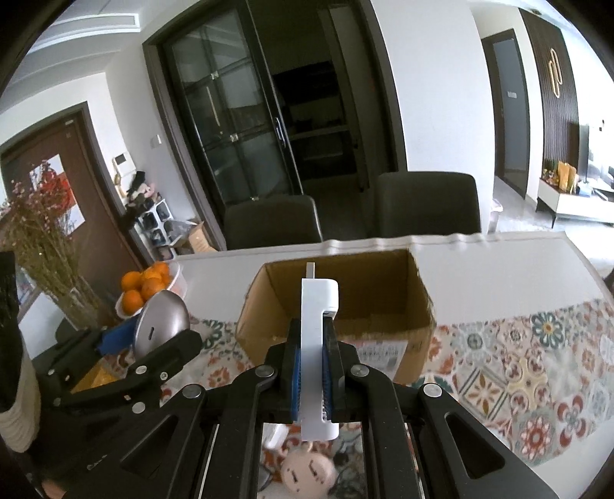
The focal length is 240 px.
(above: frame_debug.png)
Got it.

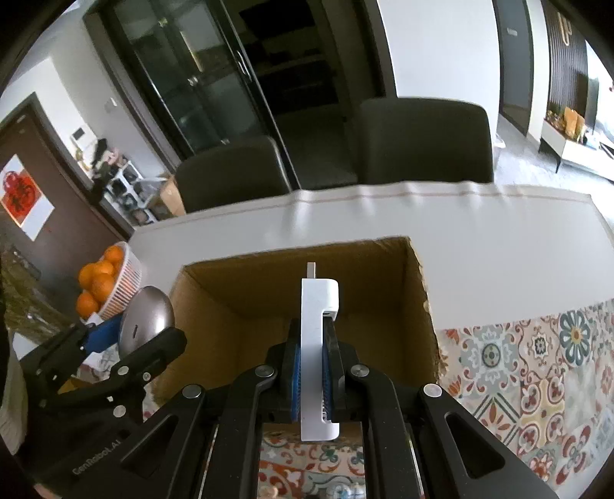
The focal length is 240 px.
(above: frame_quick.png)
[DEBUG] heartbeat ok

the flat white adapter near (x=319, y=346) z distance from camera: 10 cm
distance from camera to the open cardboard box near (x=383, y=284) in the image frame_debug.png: 37 cm
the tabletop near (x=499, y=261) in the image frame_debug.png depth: 44 cm
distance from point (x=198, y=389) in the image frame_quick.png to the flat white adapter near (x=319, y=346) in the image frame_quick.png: 5 cm
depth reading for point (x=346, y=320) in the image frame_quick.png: 30 cm
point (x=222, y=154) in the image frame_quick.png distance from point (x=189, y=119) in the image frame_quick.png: 113 cm
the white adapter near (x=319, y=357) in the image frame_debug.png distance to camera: 10 cm
